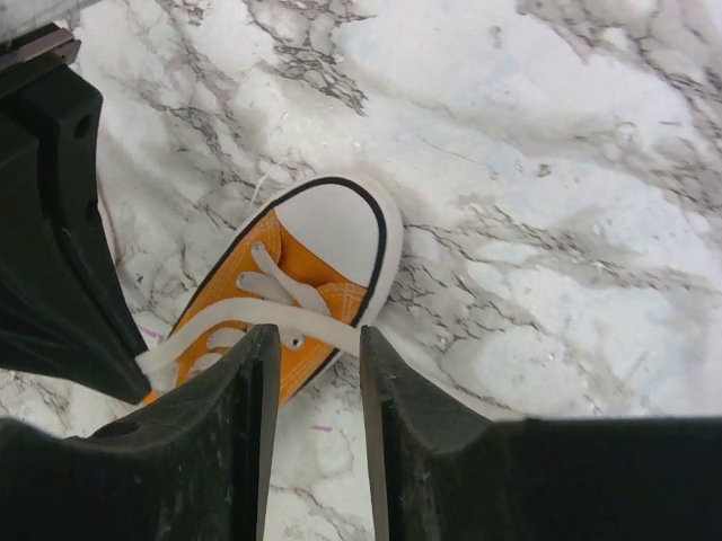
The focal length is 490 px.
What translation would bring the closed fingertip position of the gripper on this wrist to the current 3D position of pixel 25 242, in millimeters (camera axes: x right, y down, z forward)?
(-78, -27, -21)

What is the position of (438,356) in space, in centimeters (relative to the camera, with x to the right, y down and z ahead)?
(4.1, 4.7, 26.8)

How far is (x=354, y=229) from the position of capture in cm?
23.3

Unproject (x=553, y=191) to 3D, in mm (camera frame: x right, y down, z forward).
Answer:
(101, -42, 263)

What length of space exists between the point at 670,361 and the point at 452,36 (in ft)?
0.675

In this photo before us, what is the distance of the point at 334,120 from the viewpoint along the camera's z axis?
11.18 inches

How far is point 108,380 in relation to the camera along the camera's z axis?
0.583ft

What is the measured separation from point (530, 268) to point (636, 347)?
6.5 centimetres

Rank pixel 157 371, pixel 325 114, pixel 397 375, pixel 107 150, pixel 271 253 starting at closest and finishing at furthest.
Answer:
pixel 397 375 → pixel 157 371 → pixel 271 253 → pixel 325 114 → pixel 107 150

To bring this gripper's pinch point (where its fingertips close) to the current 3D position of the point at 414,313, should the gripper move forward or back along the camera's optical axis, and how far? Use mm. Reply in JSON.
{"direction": "forward", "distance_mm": 122}

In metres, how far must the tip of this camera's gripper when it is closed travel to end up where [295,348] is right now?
0.088

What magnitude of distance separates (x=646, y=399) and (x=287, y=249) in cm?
19.5

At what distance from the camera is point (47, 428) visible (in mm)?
303

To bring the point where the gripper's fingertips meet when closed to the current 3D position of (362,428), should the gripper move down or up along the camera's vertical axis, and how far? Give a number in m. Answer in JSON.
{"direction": "down", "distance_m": 0.068}

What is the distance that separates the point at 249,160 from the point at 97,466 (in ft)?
0.874

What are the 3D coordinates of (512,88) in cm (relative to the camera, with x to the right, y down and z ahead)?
(8.2, -9.9, 26.9)

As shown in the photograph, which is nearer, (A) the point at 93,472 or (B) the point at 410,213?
(A) the point at 93,472

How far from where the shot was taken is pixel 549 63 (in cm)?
26.7

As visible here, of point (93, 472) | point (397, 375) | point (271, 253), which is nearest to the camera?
point (93, 472)

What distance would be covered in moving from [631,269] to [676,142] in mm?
69

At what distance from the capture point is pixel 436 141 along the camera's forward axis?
274mm

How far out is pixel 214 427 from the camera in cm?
7.6

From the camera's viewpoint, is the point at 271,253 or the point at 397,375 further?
the point at 271,253

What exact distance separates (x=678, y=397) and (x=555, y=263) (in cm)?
8.8

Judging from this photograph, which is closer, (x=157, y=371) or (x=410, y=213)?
(x=157, y=371)

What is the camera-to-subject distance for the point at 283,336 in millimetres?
229

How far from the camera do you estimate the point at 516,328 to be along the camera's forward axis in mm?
263
